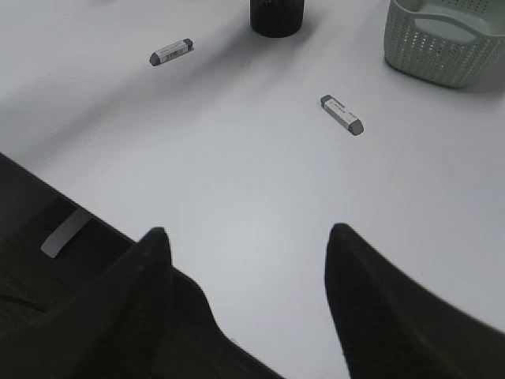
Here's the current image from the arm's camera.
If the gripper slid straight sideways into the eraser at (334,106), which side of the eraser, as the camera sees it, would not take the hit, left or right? Right.
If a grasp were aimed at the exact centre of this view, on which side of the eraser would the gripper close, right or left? Left.
